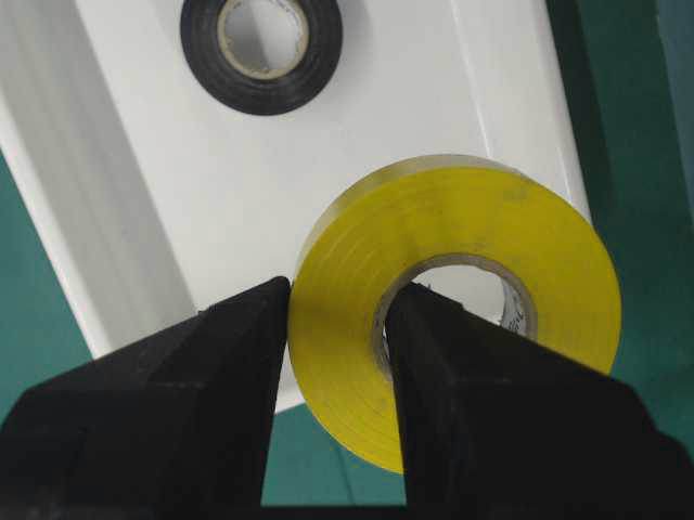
The depth of the point at 85,140 is 300 mm.
The point at 279,287 and the point at 583,122 are 257 mm apart.
Seen from the camera, the point at 270,119 lies further off than the point at 346,284 by about 176 mm.
The range from the camera to the point at 357,147 is 326 mm.
When the point at 499,159 and the point at 279,287 are compared by camera distance, the farther is the point at 499,159.
Relative to the camera, the point at 583,122 sits at a depth of 350 mm.
The distance of the point at 85,140 from the point at 270,119 is about 80 mm.
